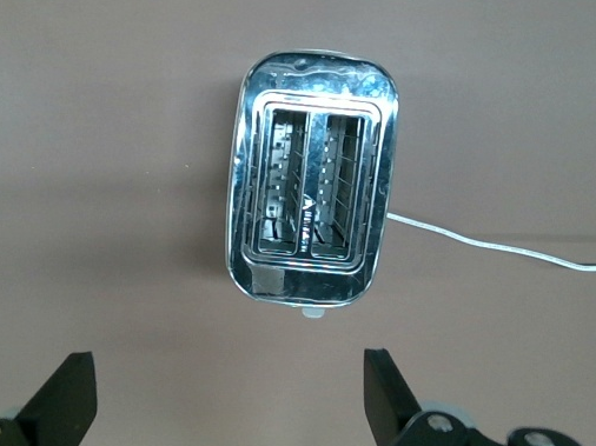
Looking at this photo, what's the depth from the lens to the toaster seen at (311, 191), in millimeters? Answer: Around 434 mm.
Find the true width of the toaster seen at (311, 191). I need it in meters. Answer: Around 0.154 m.
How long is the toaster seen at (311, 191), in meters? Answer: Around 0.243 m.
